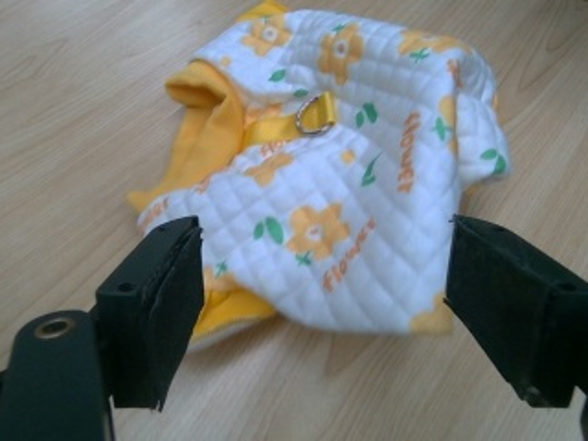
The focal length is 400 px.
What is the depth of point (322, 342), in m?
0.18
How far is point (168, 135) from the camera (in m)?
0.24
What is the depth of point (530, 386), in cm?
7.1
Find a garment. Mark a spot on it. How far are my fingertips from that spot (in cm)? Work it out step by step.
Where the fingertips would meet: pixel (319, 247), depth: about 11.4 cm
Garment: pixel (324, 208), depth: about 17.4 cm
Forward = object depth - fingertip depth = 17.4 - 11.4 = 6.0 cm
Right of the fingertips: about 0.7 cm
Down from the fingertips: about -1.3 cm
Straight-line distance = sqrt(forward^2 + right^2 + down^2) = sqrt(6.0^2 + 0.7^2 + (-1.3)^2) = 6.2 cm
